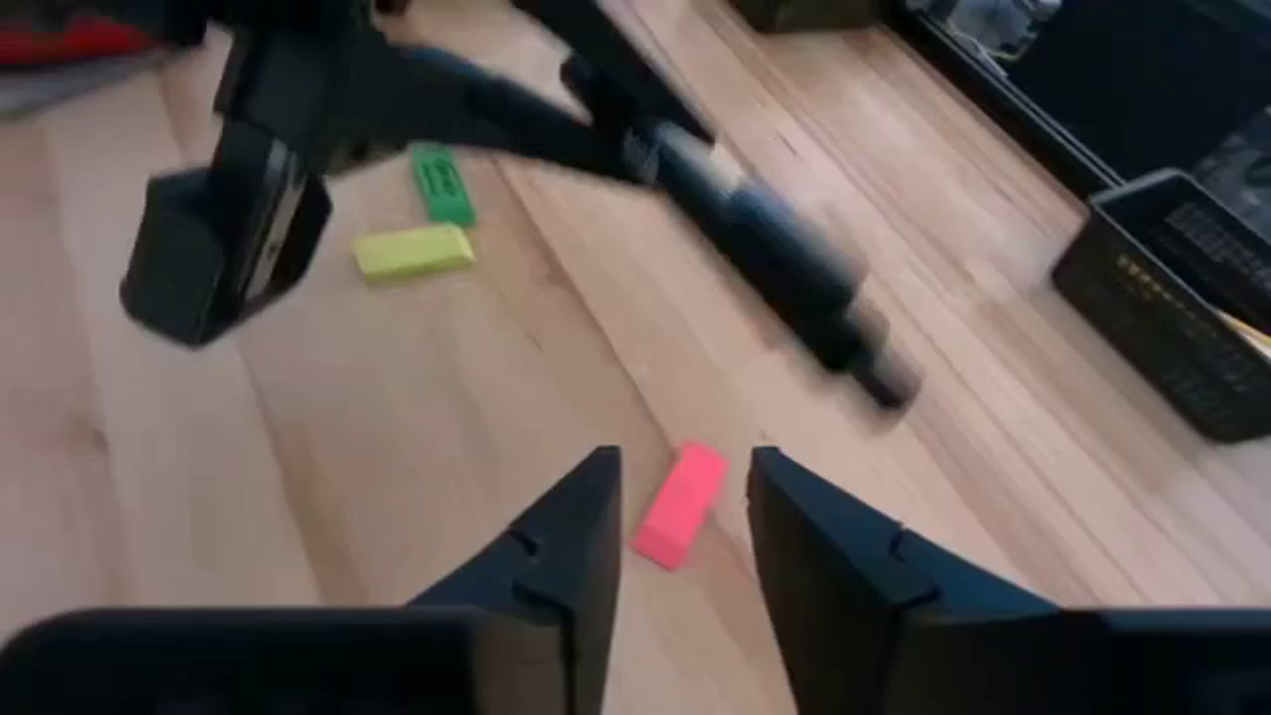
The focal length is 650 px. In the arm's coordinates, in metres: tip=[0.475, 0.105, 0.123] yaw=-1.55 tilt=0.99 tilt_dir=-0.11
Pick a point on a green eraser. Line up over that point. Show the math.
Green eraser: at (439, 177)
Going straight down, the gripper lands at: (585, 645)
Error right in the picture ~ -0.082 m
Error up in the picture ~ 0.205 m
Picture right, in the arm's axes = (cos(yaw), sin(yaw)) = (cos(-1.55), sin(-1.55)) = (0.021, -1.000)
Picture up, in the arm's axes = (-sin(yaw), cos(yaw)) = (1.000, 0.021)
Move = error right * picture right + error up * picture up = -0.082 * (0.021, -1.000) + 0.205 * (1.000, 0.021) = (0.203, 0.086) m
Target = tip + move = (0.475, 0.105) + (0.203, 0.086) = (0.678, 0.191) m
Length of the move = sqrt(0.203**2 + 0.086**2) = 0.220 m
Lined up before moving (within 0.02 m)? 0.220 >= 0.02, so no
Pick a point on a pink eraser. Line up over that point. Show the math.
Pink eraser: at (686, 495)
Going straight down, the gripper lands at: (585, 645)
Error right in the picture ~ 0.036 m
Error up in the picture ~ 0.054 m
Picture right, in the arm's axes = (cos(yaw), sin(yaw)) = (cos(-1.55), sin(-1.55)) = (0.021, -1.000)
Picture up, in the arm's axes = (-sin(yaw), cos(yaw)) = (1.000, 0.021)
Move = error right * picture right + error up * picture up = 0.036 * (0.021, -1.000) + 0.054 * (1.000, 0.021) = (0.055, -0.035) m
Target = tip + move = (0.475, 0.105) + (0.055, -0.035) = (0.530, 0.070) m
Length of the move = sqrt(0.055**2 + (-0.035)**2) = 0.065 m
Lined up before moving (within 0.02 m)? 0.065 >= 0.02, so no
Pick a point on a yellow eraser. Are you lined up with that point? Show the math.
Yellow eraser: at (429, 249)
Going straight down, the gripper lands at: (585, 645)
Error right in the picture ~ -0.078 m
Error up in the picture ~ 0.159 m
Picture right, in the arm's axes = (cos(yaw), sin(yaw)) = (cos(-1.55), sin(-1.55)) = (0.021, -1.000)
Picture up, in the arm's axes = (-sin(yaw), cos(yaw)) = (1.000, 0.021)
Move = error right * picture right + error up * picture up = -0.078 * (0.021, -1.000) + 0.159 * (1.000, 0.021) = (0.157, 0.081) m
Target = tip + move = (0.475, 0.105) + (0.157, 0.081) = (0.632, 0.186) m
Length of the move = sqrt(0.157**2 + 0.081**2) = 0.177 m
Lined up (within 0.02 m)? 0.177 >= 0.02, so no
